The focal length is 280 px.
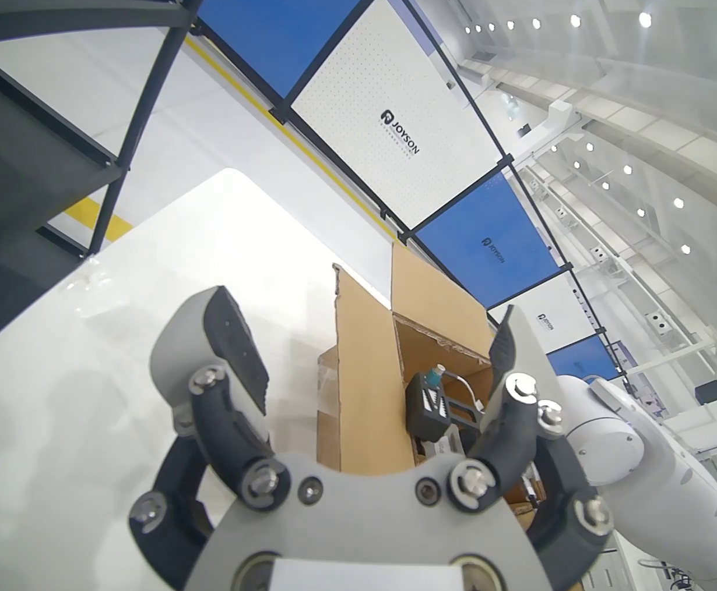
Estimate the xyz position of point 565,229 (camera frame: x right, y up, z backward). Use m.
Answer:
(4.028, 1.298, -5.209)

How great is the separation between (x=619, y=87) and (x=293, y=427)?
21.496ft

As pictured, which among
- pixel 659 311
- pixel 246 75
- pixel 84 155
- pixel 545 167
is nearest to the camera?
pixel 84 155

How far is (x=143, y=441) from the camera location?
250mm

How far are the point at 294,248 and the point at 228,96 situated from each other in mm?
1995

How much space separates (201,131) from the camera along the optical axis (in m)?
1.508

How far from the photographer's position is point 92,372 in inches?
9.73

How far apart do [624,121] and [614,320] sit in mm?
3290

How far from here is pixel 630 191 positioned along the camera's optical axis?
4607 mm

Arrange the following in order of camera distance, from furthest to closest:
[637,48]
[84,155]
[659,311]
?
[659,311], [637,48], [84,155]

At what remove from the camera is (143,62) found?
1.422 m

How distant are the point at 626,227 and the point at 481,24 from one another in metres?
5.284

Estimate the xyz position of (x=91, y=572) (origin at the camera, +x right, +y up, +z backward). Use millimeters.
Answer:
(-201, -207, -183)

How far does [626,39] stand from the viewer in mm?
3223

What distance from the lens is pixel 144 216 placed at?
3.437 feet

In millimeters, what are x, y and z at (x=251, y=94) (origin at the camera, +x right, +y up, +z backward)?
(-827, 1547, -2107)

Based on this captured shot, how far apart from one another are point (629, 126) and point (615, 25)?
1.431 m

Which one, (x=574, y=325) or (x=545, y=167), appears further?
(x=545, y=167)

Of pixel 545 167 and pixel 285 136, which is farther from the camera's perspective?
pixel 545 167

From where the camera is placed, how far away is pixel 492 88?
542.5 cm

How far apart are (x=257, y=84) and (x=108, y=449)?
2.594 metres

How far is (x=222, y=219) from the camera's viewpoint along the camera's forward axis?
450 mm

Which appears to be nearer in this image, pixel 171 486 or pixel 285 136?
pixel 171 486
